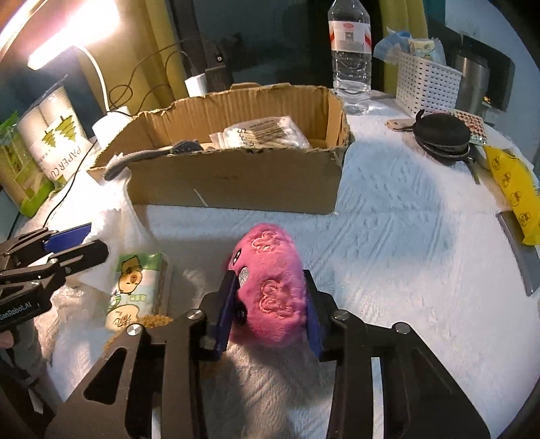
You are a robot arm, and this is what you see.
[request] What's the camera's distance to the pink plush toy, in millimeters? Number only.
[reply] 98
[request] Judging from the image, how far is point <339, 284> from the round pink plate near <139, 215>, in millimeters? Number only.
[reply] Round pink plate not found.
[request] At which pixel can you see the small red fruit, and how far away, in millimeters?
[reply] Small red fruit not visible.
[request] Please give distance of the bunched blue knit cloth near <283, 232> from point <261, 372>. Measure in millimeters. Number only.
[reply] No bunched blue knit cloth in view.
